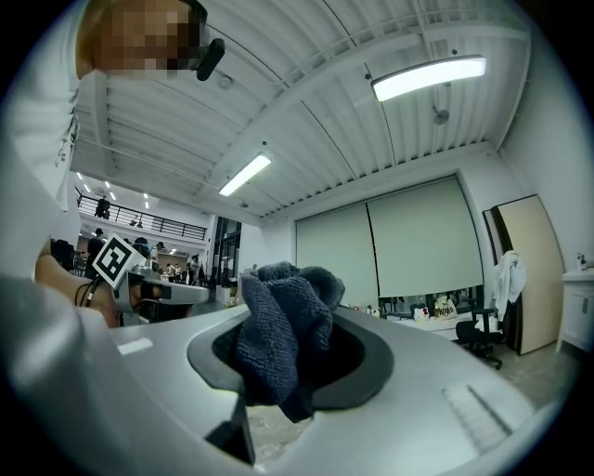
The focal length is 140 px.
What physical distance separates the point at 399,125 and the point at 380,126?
274 mm

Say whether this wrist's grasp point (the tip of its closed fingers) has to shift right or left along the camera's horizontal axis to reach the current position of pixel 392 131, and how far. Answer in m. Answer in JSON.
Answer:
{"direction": "right", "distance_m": 1.287}

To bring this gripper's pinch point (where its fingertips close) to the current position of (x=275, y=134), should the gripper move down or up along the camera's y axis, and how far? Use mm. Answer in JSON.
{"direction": "up", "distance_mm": 1354}

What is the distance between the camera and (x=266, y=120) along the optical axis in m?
1.26

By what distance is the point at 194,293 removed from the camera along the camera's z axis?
183 millimetres

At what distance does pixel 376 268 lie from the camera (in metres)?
2.25

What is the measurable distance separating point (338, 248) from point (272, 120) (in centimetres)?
243.4

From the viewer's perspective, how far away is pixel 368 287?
228.3 cm

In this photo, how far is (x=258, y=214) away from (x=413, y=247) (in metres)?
3.71

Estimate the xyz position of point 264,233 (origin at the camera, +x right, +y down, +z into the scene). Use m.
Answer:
(-0.928, -0.062, 4.051)

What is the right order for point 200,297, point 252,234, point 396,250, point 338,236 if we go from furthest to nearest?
point 252,234 → point 338,236 → point 396,250 → point 200,297

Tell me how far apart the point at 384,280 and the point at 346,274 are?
2.346ft

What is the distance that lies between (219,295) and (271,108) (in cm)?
507.9

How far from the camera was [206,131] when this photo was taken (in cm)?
137.1

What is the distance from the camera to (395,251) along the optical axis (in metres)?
2.07

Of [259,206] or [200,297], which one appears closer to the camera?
[200,297]

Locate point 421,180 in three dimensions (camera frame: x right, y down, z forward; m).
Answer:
(2.158, -0.943, 1.835)

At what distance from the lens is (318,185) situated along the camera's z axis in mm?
2707

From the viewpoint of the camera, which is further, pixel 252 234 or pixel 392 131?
pixel 252 234

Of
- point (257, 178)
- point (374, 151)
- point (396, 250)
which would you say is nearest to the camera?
point (374, 151)

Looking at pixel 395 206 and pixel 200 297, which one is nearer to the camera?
pixel 200 297

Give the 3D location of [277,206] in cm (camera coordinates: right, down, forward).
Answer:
(-45.8, -75.0, 356.1)

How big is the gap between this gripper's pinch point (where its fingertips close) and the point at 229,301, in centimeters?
476.4

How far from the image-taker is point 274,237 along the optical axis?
3.75 m

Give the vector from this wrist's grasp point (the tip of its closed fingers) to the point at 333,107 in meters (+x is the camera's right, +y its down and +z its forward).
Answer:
(0.427, -1.476, 1.100)

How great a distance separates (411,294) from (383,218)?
1.36 meters

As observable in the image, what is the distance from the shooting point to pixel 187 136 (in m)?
1.36
